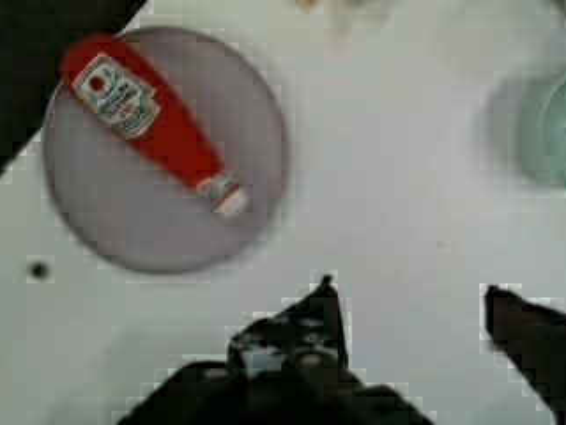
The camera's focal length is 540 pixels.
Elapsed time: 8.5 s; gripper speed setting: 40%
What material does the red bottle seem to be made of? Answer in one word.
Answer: Plastic
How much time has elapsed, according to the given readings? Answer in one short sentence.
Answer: The elapsed time is 8.5 s.
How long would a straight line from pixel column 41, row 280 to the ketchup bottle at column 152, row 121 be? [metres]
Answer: Approx. 0.207 metres.
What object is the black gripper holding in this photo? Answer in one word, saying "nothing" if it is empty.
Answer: Nothing
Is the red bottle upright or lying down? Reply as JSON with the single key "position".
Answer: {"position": "lying down"}
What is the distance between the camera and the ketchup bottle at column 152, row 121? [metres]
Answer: Approx. 0.501 metres.
